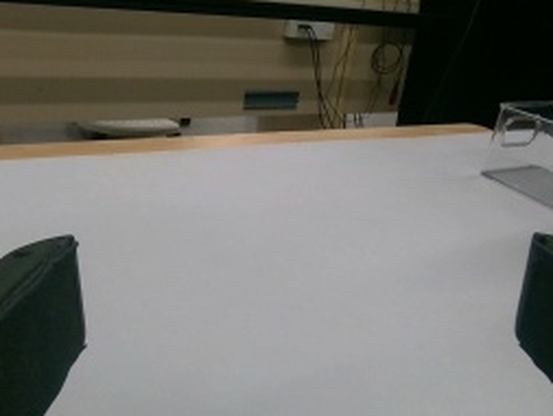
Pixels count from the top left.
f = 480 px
the spot at pixel x=33, y=351 depth (from camera)	7.2 centimeters
the spot at pixel x=254, y=296 camera range	26.9 centimeters
depth reading for the spot at pixel x=337, y=393	21.3 centimeters
est. distance the spot at pixel x=337, y=393 to the spot at pixel x=254, y=296	7.7 centimeters
nearest to cam (the spot at pixel x=309, y=331|the spot at pixel x=318, y=117)	The spot at pixel x=309, y=331
sensor-to-spot at pixel x=429, y=279 distance	31.0 centimeters
